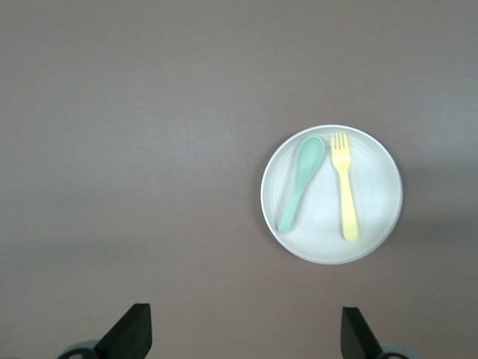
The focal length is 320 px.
Prompt: Measure the width of the plate from the image. Tell me briefly. Not visible? Then just say NOT_FOUND.
Response: The estimated width of the plate is 20.6 cm.

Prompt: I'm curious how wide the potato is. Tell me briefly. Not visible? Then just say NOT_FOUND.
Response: NOT_FOUND

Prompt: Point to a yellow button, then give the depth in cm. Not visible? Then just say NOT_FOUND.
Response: NOT_FOUND

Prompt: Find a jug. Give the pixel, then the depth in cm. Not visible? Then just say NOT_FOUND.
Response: NOT_FOUND

